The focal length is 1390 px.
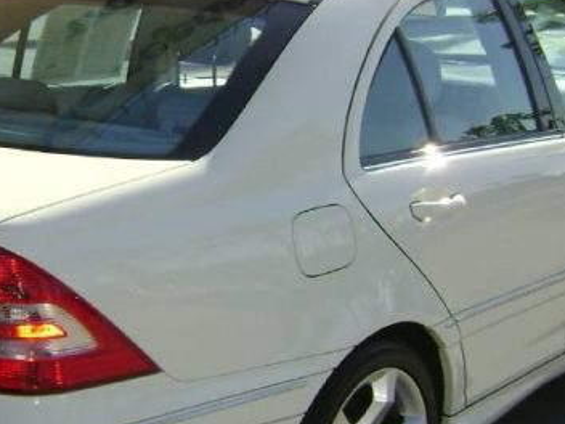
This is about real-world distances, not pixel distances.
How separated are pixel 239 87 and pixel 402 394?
950 mm

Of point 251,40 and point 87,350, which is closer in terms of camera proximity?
point 87,350

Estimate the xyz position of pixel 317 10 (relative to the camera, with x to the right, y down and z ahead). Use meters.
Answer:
(0.09, -0.53, 3.72)

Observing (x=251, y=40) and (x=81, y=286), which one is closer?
(x=81, y=286)

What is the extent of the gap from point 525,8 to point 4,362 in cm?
240

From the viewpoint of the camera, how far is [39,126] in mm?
3512

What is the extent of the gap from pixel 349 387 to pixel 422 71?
102 cm

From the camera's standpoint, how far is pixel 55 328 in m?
2.86

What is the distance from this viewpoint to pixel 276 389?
322cm

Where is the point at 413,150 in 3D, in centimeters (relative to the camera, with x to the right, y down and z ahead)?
(35, -17, 382)

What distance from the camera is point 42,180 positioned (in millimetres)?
3103

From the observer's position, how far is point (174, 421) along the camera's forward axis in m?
2.99

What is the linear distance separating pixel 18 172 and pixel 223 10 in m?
0.90

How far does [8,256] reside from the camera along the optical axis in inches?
112

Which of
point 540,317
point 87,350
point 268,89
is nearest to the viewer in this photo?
point 87,350

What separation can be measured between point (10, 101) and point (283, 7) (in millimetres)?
775

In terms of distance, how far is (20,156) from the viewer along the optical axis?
3.29 m

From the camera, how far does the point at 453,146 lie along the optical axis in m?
3.99

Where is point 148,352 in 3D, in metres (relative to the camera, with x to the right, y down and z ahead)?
(-0.29, 0.30, 2.96)

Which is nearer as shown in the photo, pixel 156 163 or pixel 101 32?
pixel 156 163

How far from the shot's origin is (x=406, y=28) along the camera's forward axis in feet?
12.9

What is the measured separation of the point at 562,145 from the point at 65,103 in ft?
5.43

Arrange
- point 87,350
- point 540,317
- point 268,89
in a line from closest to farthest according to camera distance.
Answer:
point 87,350 → point 268,89 → point 540,317
